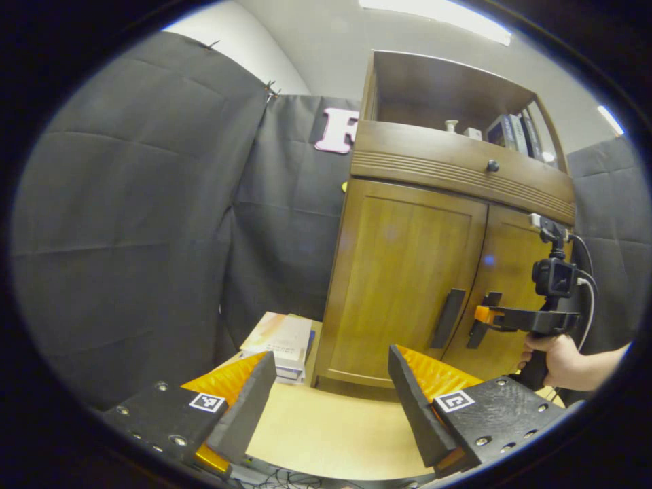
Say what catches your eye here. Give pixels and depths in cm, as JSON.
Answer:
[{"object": "round knob", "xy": [493, 165], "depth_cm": 31.8}, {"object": "wooden shoe cabinet", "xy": [433, 204], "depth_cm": 37.5}]

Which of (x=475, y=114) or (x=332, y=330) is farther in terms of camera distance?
(x=475, y=114)

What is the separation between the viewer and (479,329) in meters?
0.344

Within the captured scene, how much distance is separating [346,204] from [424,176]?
0.548 feet

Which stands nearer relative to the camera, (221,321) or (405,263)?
(405,263)

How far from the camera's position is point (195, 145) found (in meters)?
0.610

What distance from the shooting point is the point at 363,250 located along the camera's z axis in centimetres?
41.0

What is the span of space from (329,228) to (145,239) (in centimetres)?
73.3

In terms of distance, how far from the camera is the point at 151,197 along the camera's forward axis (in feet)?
1.619

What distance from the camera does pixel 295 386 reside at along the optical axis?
487 millimetres

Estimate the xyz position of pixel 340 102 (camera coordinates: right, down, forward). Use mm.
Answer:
(79, -937, 1004)

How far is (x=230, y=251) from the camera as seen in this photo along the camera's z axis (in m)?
0.917

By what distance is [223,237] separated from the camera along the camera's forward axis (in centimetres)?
84.3

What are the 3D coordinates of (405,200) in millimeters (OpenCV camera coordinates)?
(150, -97, 386)

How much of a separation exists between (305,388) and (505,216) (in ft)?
2.297

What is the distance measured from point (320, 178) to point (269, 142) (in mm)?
340

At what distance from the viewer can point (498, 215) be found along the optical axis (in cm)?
34.4

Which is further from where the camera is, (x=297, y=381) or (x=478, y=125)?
(x=478, y=125)
